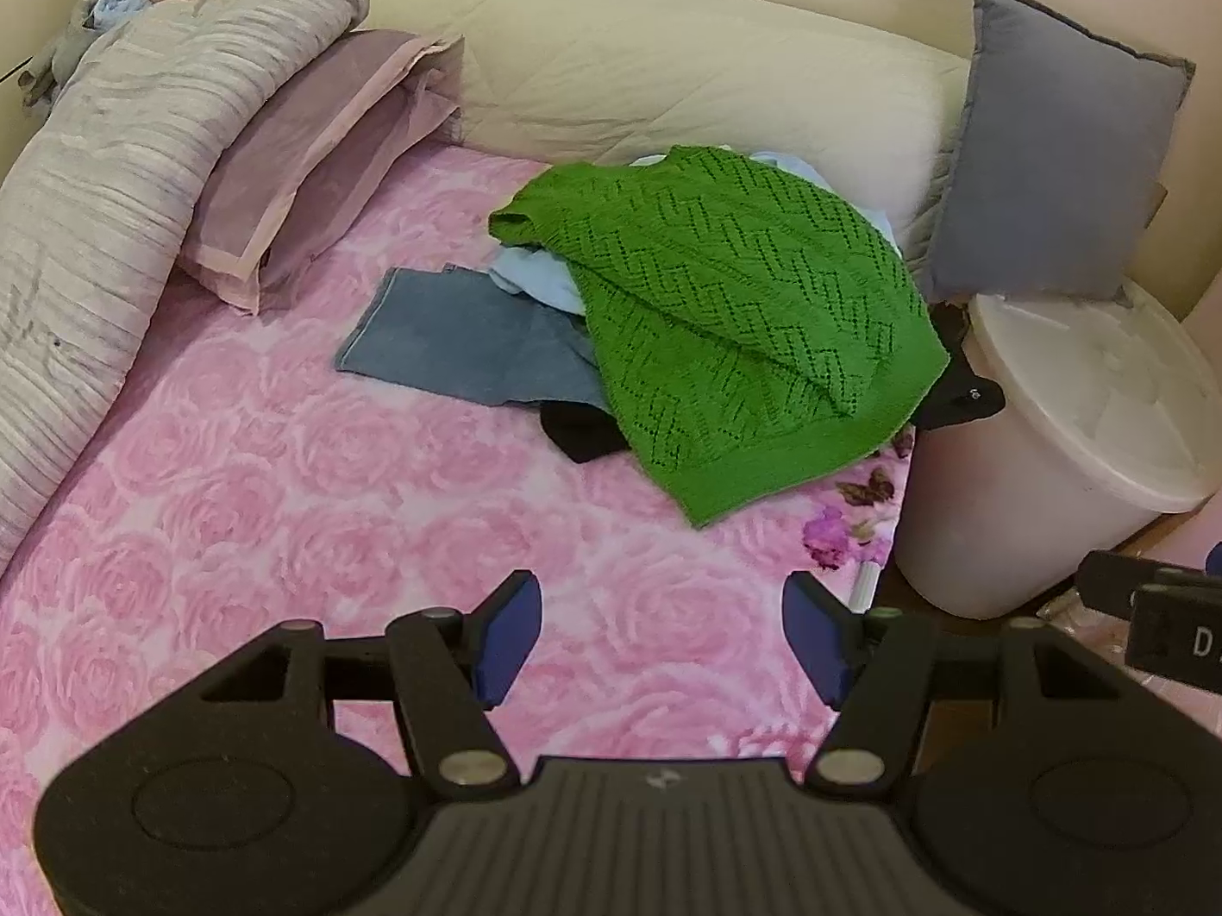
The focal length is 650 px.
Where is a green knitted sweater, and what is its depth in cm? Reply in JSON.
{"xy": [762, 338], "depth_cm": 54.8}
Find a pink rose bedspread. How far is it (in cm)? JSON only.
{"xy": [250, 486], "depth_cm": 55.2}
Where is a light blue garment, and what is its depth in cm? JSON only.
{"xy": [533, 272], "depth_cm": 66.3}
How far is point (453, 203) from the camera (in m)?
0.82
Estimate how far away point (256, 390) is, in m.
0.62
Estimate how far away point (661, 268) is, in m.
0.58
